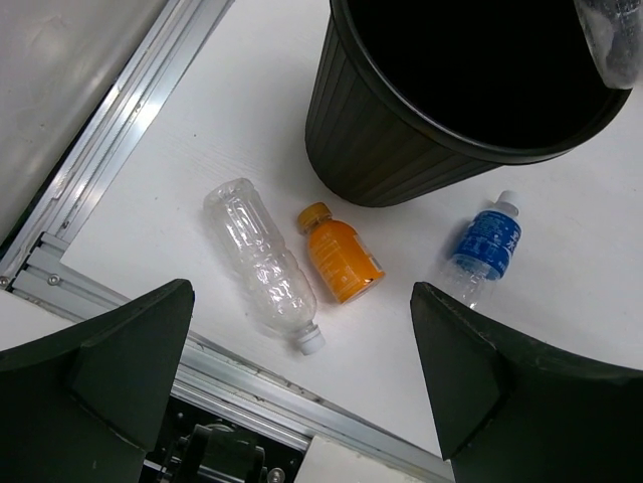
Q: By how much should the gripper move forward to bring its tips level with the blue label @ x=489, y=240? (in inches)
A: About 9.1 in along the axis.
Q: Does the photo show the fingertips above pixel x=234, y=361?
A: Yes.
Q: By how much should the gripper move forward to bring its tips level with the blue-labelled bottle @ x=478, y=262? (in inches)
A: About 8.2 in along the axis.
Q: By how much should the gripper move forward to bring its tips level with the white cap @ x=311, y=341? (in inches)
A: About 4.5 in along the axis.
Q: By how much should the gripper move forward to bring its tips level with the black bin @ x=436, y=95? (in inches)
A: About 14.2 in along the axis.
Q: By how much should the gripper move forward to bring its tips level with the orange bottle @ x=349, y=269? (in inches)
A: About 6.8 in along the axis.
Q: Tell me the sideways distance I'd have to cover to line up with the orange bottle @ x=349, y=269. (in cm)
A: Just about 4.2 cm to the right.
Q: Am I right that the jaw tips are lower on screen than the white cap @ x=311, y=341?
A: No.
